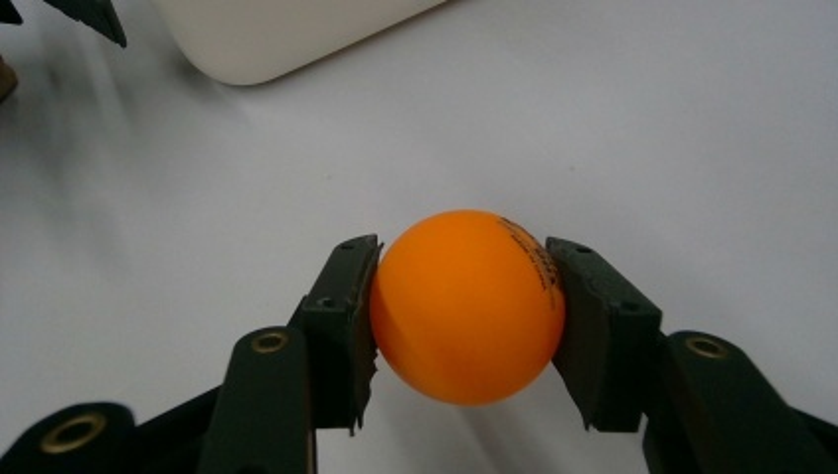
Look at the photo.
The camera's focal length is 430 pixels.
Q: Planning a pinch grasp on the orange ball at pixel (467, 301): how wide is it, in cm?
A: 3.6 cm
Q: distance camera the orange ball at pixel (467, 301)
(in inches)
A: 2.9 in
